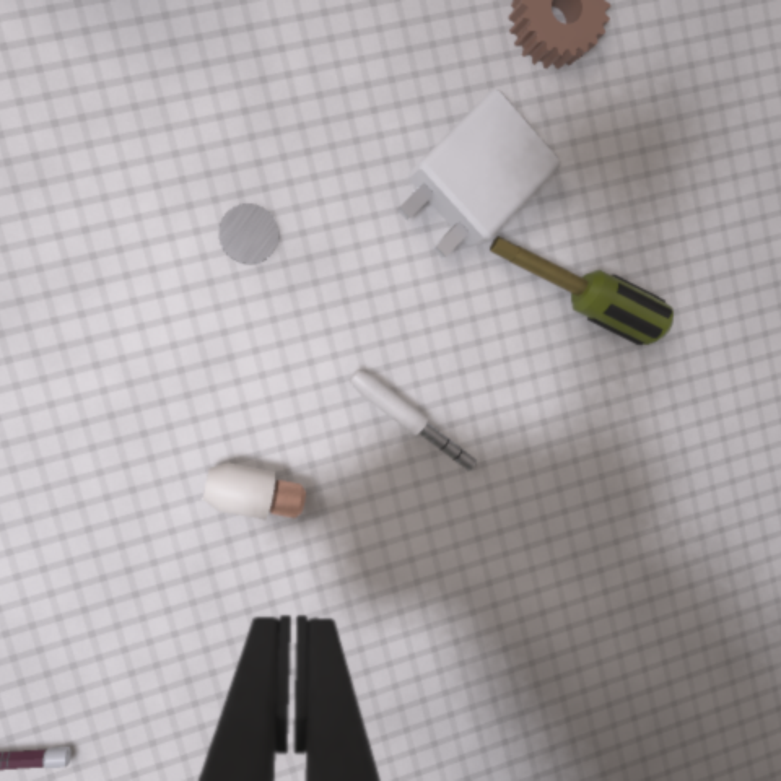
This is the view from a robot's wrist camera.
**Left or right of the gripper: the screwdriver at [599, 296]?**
right

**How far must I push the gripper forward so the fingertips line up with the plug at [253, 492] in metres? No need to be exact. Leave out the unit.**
0.10

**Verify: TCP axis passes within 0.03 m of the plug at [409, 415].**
No

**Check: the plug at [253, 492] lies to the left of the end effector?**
Yes

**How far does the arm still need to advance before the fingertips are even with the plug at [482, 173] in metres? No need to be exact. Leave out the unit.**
0.17

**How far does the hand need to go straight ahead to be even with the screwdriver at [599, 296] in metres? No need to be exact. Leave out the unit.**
0.15

